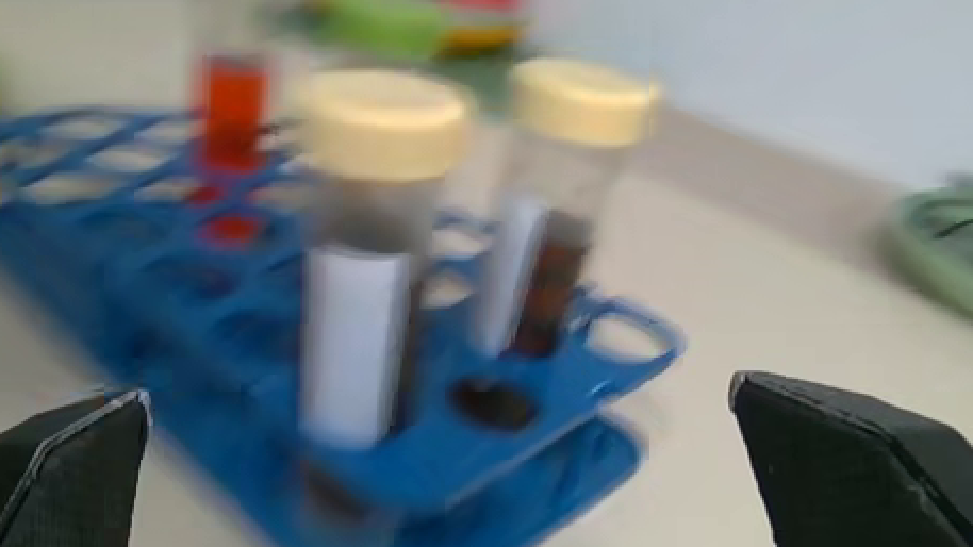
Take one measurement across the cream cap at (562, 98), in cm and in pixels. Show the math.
True size ≈ 3.3 cm
Edge pixels: (514, 86), (651, 120)
Size in the image = √((651 − 514)² + (120 − 86)²) = 141 px
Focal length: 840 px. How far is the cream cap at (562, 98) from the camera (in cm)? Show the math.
Depth = focal length × true size ÷ size in the image = 840 × 3.3 ÷ 141 = 19.7 cm
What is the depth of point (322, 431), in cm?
18.9
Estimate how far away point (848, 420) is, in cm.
7.7
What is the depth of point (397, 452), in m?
0.190
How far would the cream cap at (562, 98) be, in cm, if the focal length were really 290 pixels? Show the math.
Depth = focal length × true size ÷ size in the image = 290 × 3.3 ÷ 141 = 6.8 cm
